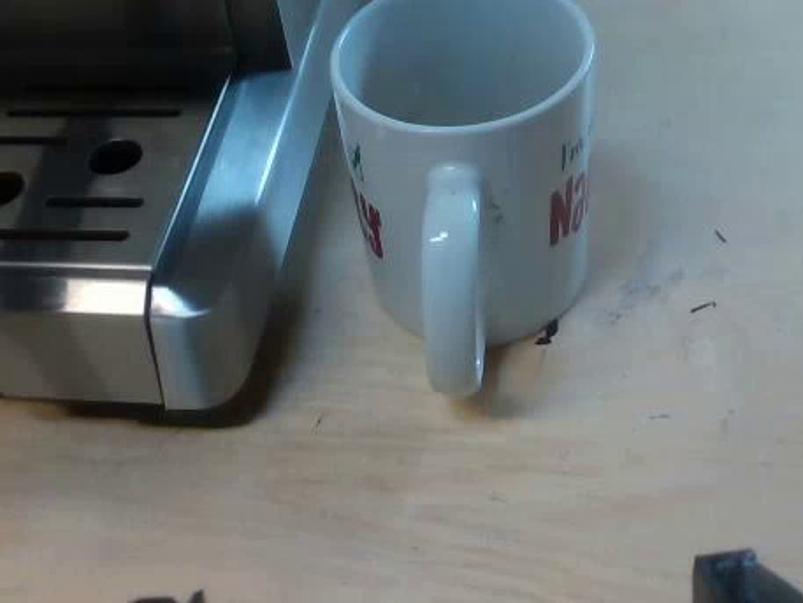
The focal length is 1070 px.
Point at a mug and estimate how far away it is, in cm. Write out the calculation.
Location: (464, 74)
Opposite edges: (354, 185), (587, 185)
Apparent span = 587 − 354 = 233 px
Actual span ≈ 7.5 cm
Distance from the camera = focal length × actual span / apparent span = 1070 × 7.5 / 233 = 34.4 cm
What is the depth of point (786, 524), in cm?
32.5
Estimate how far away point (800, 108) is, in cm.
44.3
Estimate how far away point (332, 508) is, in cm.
34.4
